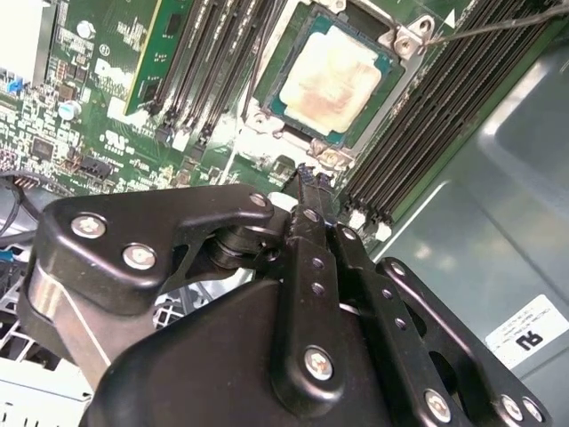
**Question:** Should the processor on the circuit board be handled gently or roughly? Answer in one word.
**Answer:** Gently

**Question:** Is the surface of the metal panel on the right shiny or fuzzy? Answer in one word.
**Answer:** Shiny

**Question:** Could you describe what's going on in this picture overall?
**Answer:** A black robotic gripper reaches over the inside of an opened computer with a green circuit board. A processor smeared with paste sits in its socket, with long dark memory slots on both sides. A bare grey metal panel with a white label is on the right.

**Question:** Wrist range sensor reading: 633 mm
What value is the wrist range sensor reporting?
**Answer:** The wrist range sensor is reporting 633 mm.

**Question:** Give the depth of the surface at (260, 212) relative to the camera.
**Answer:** Approximately 11.3 cm.

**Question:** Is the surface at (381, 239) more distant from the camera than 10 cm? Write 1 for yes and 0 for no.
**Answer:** 1

